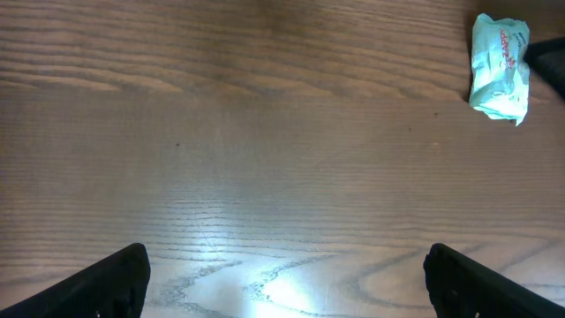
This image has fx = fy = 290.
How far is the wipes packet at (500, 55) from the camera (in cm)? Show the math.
Actual size ≈ 11.3 cm
Opposite edges: (498, 118), (502, 20)
Size in pixels = √((502 - 498)² + (118 - 20)²) = 98 px
Distance = focal length × actual size / size in pixels = 290 × 11.3 / 98 = 33.4 cm
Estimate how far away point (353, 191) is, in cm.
33.1
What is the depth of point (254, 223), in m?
0.32
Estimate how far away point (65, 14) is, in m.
0.28
